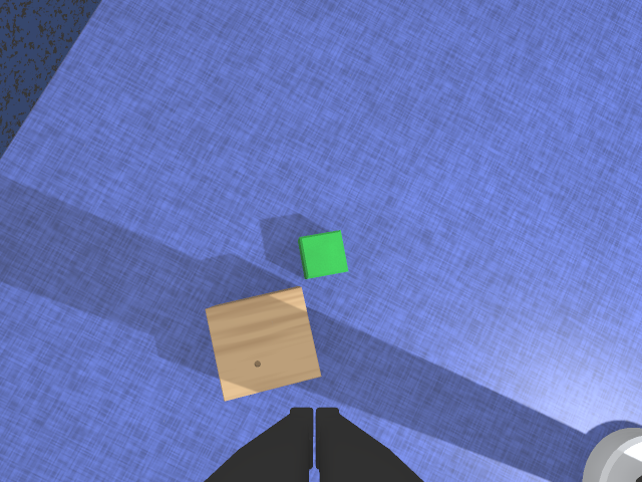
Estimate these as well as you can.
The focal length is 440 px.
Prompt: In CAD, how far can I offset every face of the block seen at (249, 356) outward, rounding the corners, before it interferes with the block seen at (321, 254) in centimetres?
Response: 0.7

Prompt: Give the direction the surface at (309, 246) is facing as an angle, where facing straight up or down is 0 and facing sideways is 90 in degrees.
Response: 0

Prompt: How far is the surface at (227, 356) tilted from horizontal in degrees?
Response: 0

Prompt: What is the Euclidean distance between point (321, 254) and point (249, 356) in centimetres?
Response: 8.5

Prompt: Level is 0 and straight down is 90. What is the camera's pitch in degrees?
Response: 82

